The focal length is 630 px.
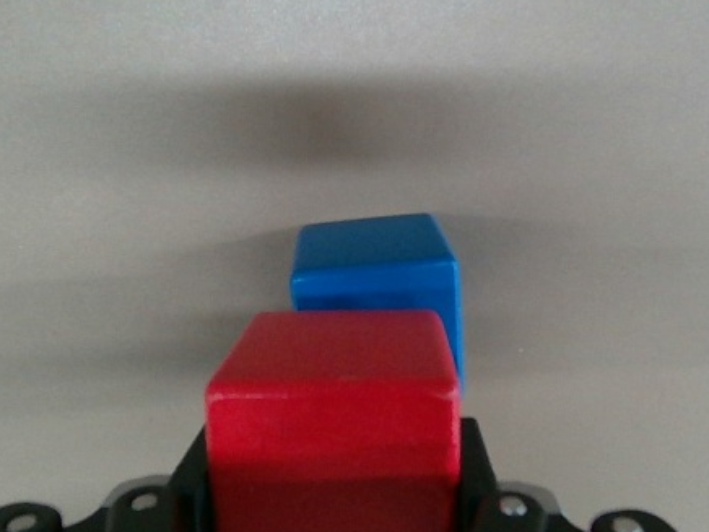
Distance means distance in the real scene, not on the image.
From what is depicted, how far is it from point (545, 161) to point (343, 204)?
0.074m

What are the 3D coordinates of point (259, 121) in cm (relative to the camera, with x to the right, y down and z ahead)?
(-3.2, -5.0, 21.4)

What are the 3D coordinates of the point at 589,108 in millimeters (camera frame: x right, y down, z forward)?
(83, -56, 215)

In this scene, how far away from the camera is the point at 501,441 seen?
0.858ft

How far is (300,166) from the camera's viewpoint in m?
0.220

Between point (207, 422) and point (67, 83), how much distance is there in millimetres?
139

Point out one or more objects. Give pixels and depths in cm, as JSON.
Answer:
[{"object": "small deep blue cube", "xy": [378, 282], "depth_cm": 18.6}, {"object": "small bright red cube", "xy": [332, 453], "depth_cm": 12.5}]

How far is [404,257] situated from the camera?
189 mm

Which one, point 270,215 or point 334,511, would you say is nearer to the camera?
point 334,511

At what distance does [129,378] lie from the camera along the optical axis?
9.69 inches

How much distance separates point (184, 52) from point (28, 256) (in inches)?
3.62

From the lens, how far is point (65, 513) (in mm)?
266

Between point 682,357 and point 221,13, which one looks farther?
point 682,357

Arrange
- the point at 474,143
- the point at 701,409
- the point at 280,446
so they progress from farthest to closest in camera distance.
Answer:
the point at 701,409 → the point at 474,143 → the point at 280,446

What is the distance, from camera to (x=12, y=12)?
0.200 m

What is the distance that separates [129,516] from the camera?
4.63 inches

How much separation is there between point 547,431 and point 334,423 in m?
0.165

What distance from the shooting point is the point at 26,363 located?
0.243 m
